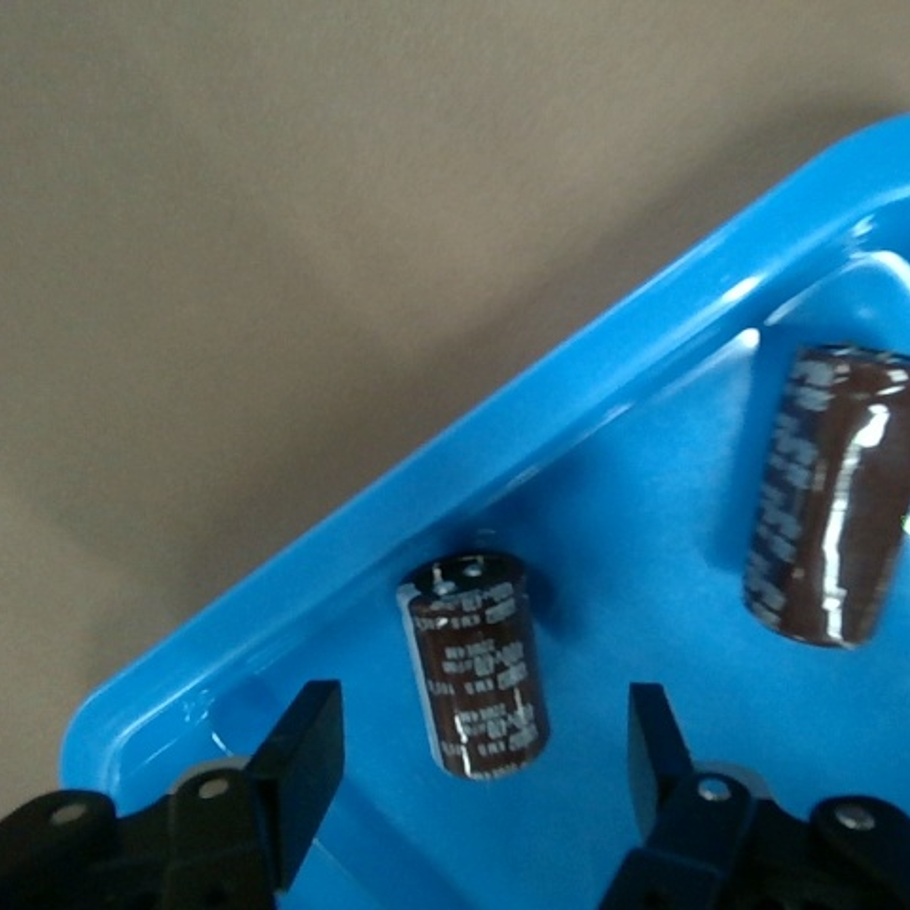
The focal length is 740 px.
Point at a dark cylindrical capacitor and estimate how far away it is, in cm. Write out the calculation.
Position in the image: (854, 421)
Edge pixels: (799, 640), (872, 351)
Span in pixels = √((872 − 799)² + (640 − 351)²) = 298 px
True span ≈ 6.3 cm
Distance = focal length × true span / span in pixels = 740 × 6.3 / 298 = 15.6 cm
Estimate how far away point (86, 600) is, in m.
0.199
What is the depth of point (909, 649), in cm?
18.6
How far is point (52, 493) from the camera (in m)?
0.191
